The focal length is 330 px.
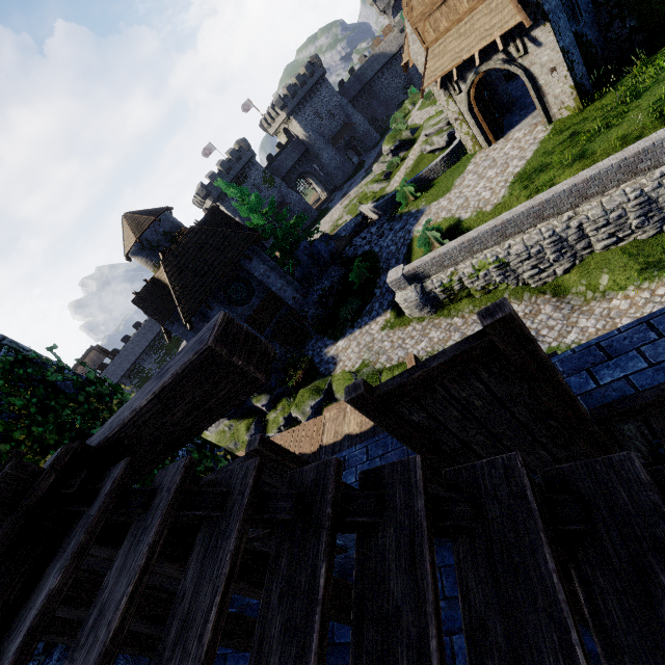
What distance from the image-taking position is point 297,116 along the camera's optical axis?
5738 centimetres

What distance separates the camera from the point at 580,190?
12.7 meters

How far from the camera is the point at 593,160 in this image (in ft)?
42.5

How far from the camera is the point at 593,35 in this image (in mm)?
14523

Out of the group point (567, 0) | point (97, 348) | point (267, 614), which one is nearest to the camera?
point (267, 614)

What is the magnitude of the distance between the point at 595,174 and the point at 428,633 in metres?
16.1

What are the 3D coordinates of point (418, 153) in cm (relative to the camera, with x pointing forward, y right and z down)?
(3256, 840, -1755)

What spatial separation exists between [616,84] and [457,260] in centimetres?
947

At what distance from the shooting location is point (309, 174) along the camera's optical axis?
210 ft

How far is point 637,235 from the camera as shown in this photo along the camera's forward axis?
506 inches

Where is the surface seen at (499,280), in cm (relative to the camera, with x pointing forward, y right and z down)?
(1582, 793, -250)

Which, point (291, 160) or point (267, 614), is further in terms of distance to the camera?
point (291, 160)

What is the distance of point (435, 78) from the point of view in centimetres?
1695

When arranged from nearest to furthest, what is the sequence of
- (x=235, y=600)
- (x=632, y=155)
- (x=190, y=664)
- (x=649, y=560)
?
1. (x=649, y=560)
2. (x=190, y=664)
3. (x=235, y=600)
4. (x=632, y=155)

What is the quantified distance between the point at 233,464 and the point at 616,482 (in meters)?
2.61

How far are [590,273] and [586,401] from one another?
14.6 metres

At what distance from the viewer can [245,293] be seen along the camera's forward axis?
72.5ft

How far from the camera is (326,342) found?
73.5 ft

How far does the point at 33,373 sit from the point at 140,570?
666 centimetres

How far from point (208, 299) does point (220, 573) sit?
20815 mm

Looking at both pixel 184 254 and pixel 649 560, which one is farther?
pixel 184 254

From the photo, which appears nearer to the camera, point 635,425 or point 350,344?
point 635,425

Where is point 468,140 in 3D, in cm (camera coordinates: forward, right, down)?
(1970, 804, -1136)
